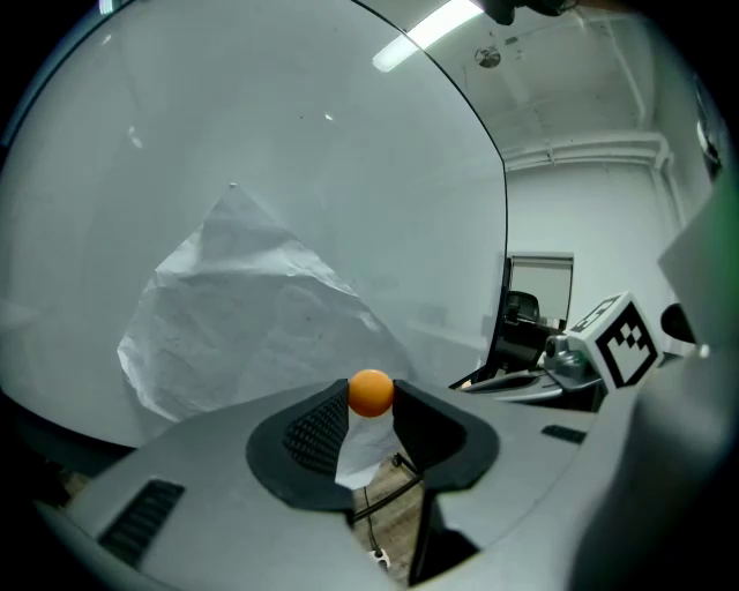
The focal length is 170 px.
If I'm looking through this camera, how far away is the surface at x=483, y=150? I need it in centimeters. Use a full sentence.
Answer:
The estimated depth of the surface at x=483, y=150 from the camera is 40.2 cm.
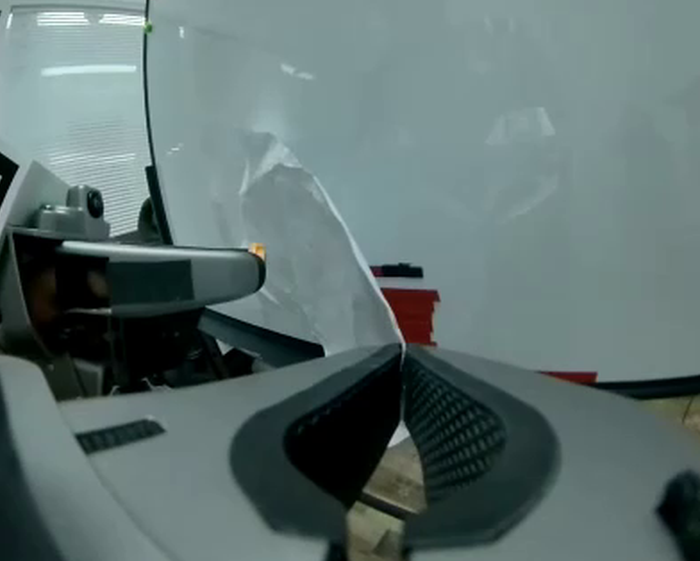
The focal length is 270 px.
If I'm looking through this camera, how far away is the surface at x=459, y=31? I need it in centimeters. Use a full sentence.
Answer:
The estimated depth of the surface at x=459, y=31 from the camera is 11.0 cm.
